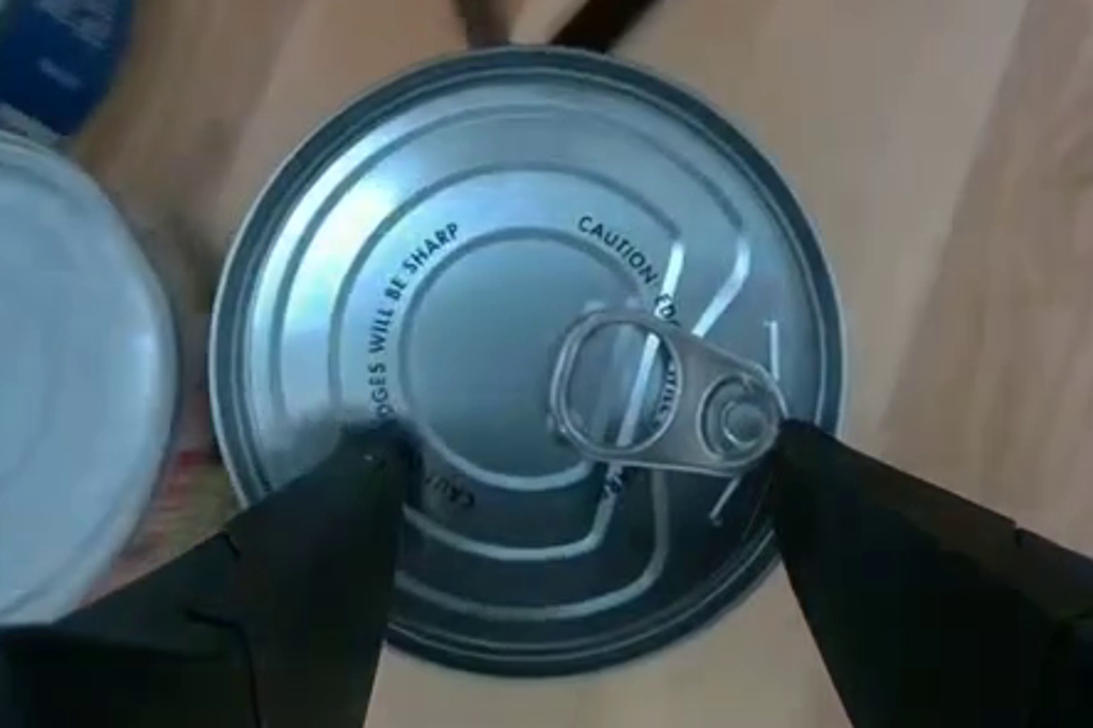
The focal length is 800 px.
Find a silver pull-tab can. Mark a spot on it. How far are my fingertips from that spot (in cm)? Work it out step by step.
Where the fingertips would meet: pixel (587, 470), depth ≈ 11.0 cm
Silver pull-tab can: pixel (531, 349), depth ≈ 10.9 cm
Ahead = object depth - fingertip depth = 10.9 - 11.0 = -0.1 cm
Right of the fingertips ≈ -0.8 cm
Down from the fingertips ≈ -1.7 cm
Distance = sqrt(ahead^2 + right^2 + down^2) = sqrt((-0.1)^2 + (-0.8)^2 + (-1.7)^2) = 1.9 cm
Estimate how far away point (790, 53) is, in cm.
12.1
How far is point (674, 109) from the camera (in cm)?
10.8
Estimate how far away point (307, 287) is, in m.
0.108
